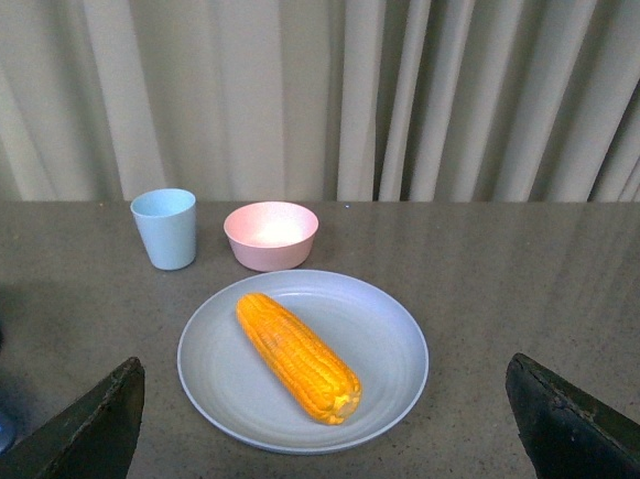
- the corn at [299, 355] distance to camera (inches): 14.4
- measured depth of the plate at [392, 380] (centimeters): 39.5
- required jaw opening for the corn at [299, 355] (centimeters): 5.0
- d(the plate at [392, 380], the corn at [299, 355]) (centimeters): 9.5
